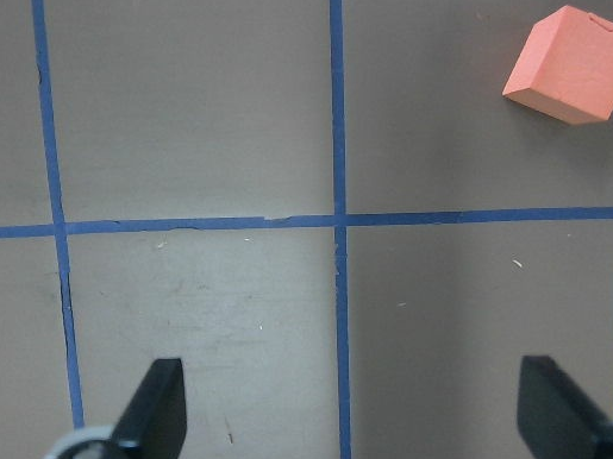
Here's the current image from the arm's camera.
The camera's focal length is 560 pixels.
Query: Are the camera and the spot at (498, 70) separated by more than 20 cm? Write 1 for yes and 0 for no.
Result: 1
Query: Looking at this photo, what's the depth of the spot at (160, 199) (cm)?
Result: About 46.8 cm.
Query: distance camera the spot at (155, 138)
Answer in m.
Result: About 0.461 m.
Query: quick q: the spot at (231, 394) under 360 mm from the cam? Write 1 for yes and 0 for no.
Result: 0
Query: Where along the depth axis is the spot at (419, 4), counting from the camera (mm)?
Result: About 438 mm.
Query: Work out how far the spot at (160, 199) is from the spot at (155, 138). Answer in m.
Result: About 0.050 m.
